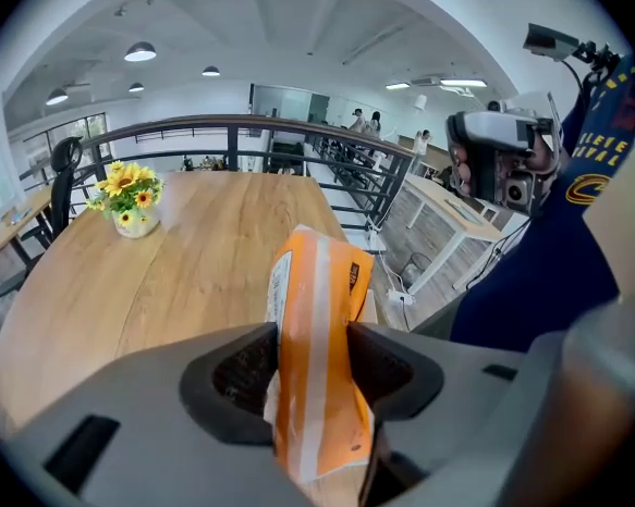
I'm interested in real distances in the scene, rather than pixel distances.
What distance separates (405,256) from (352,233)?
2.227ft

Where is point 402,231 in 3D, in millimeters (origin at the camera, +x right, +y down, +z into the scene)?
(1188, -304, 2147)

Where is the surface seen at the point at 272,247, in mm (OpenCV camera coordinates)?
(-103, -14, 370)

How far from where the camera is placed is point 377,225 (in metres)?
1.548

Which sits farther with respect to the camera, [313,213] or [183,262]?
[313,213]

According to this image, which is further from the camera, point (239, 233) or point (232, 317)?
point (239, 233)

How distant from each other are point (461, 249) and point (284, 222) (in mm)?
3029

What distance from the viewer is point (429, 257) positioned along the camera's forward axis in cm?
183.8

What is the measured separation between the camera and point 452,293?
1.468m

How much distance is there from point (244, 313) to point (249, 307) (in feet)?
0.048

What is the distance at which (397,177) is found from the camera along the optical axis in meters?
1.244

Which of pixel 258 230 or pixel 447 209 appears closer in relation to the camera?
pixel 258 230

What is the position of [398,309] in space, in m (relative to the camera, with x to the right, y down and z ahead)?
(0.645, 0.453, 1.220)

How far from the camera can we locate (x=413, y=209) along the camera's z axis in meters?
2.913

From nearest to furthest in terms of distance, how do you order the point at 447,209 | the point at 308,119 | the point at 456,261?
the point at 447,209
the point at 456,261
the point at 308,119

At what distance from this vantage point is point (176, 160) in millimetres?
3692

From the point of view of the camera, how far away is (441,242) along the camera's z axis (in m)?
2.211

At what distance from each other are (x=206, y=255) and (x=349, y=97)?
24.605 ft

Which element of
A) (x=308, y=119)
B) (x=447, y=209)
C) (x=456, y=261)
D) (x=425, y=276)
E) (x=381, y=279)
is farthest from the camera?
(x=308, y=119)

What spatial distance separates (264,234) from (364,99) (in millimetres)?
7430

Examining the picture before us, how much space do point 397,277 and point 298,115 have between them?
6.917 meters

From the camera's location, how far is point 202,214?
399 millimetres

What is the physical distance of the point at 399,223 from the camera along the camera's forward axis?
2.301 meters
